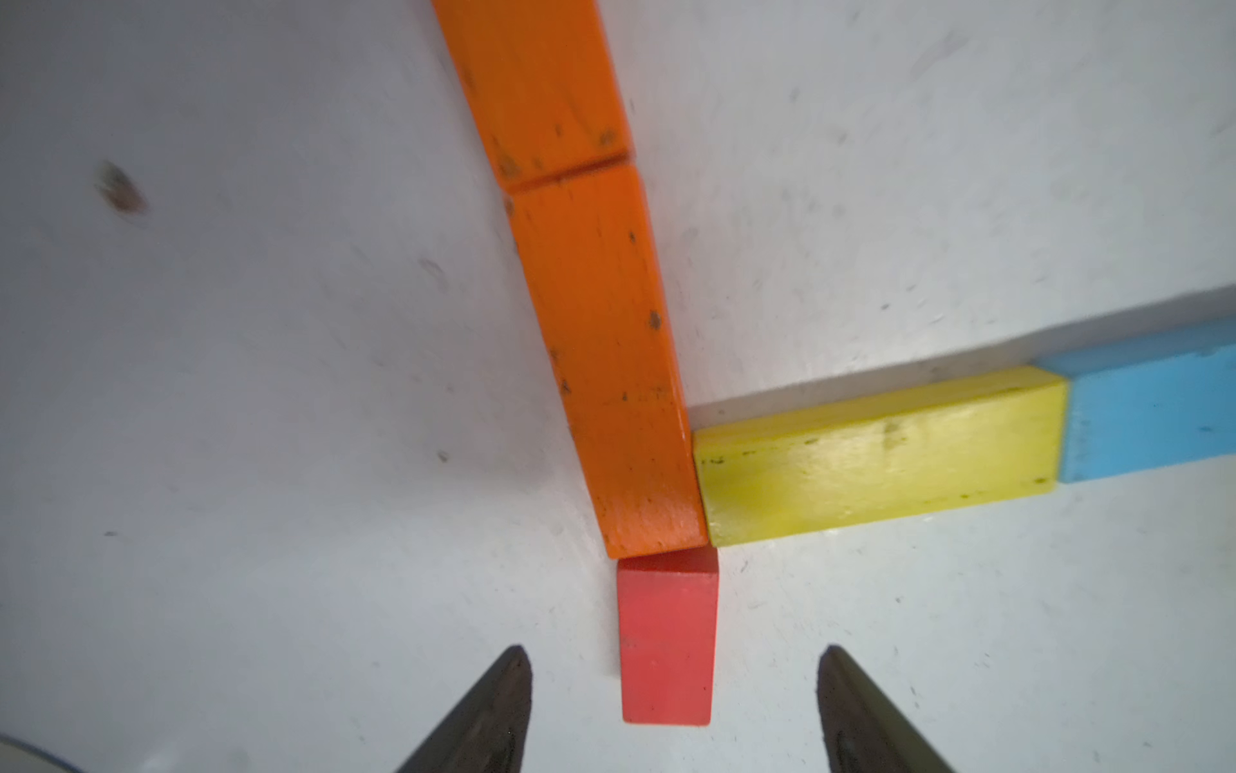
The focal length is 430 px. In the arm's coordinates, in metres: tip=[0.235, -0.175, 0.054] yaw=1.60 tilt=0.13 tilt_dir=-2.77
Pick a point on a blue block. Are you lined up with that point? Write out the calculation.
Blue block: pixel (1152, 393)
Spot straight below the gripper: (655, 566)
Gap right in the picture ≈ 0.114 m
Gap up in the picture ≈ 0.051 m
Picture right, in the arm's axes = (cos(yaw), sin(yaw)) = (cos(1.60), sin(1.60)) = (-0.029, 1.000)
Picture up, in the arm's axes = (-sin(yaw), cos(yaw)) = (-1.000, -0.029)
Move = gap right × picture right + gap up × picture up = 0.114 × (-0.029, 1.000) + 0.051 × (-1.000, -0.029) = (-0.054, 0.113) m
Goal = tip + move = (0.235, -0.175) + (-0.054, 0.113) = (0.181, -0.062) m
Distance to move = √((-0.054)² + 0.113²) = 0.125 m
Lined up (within 0.02 m)? 0.125 ≥ 0.02, so no
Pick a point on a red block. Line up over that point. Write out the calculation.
Red block: pixel (667, 586)
Spot straight below the gripper: (655, 566)
Gap right in the picture ≈ 0.004 m
Gap up in the picture ≈ -0.006 m
Picture right, in the arm's axes = (cos(yaw), sin(yaw)) = (cos(1.60), sin(1.60)) = (-0.029, 1.000)
Picture up, in the arm's axes = (-sin(yaw), cos(yaw)) = (-1.000, -0.029)
Move = gap right × picture right + gap up × picture up = 0.004 × (-0.029, 1.000) + (-0.006) × (-1.000, -0.029) = (0.006, 0.004) m
Goal = tip + move = (0.235, -0.175) + (0.006, 0.004) = (0.241, -0.171) m
Distance to move = √(0.006² + 0.004²) = 0.007 m
Already lined up (within 0.02 m)? 0.007 < 0.02, so yes
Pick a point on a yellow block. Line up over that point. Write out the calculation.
Yellow block: pixel (955, 444)
Spot straight below the gripper: (655, 566)
Gap right in the picture ≈ 0.073 m
Gap up in the picture ≈ 0.038 m
Picture right, in the arm's axes = (cos(yaw), sin(yaw)) = (cos(1.60), sin(1.60)) = (-0.029, 1.000)
Picture up, in the arm's axes = (-sin(yaw), cos(yaw)) = (-1.000, -0.029)
Move = gap right × picture right + gap up × picture up = 0.073 × (-0.029, 1.000) + 0.038 × (-1.000, -0.029) = (-0.040, 0.072) m
Goal = tip + move = (0.235, -0.175) + (-0.040, 0.072) = (0.195, -0.103) m
Distance to move = √((-0.040)² + 0.072²) = 0.082 m
Already lined up (within 0.02 m)? 0.082 ≥ 0.02, so no
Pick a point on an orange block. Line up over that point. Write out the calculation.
Orange block: pixel (581, 227)
Spot straight below the gripper: (655, 566)
Gap right in the picture ≈ -0.015 m
Gap up in the picture ≈ 0.083 m
Picture right, in the arm's axes = (cos(yaw), sin(yaw)) = (cos(1.60), sin(1.60)) = (-0.029, 1.000)
Picture up, in the arm's axes = (-sin(yaw), cos(yaw)) = (-1.000, -0.029)
Move = gap right × picture right + gap up × picture up = -0.015 × (-0.029, 1.000) + 0.083 × (-1.000, -0.029) = (-0.083, -0.017) m
Goal = tip + move = (0.235, -0.175) + (-0.083, -0.017) = (0.152, -0.192) m
Distance to move = √((-0.083)² + (-0.017)²) = 0.085 m
Already lined up (within 0.02 m)? 0.085 ≥ 0.02, so no
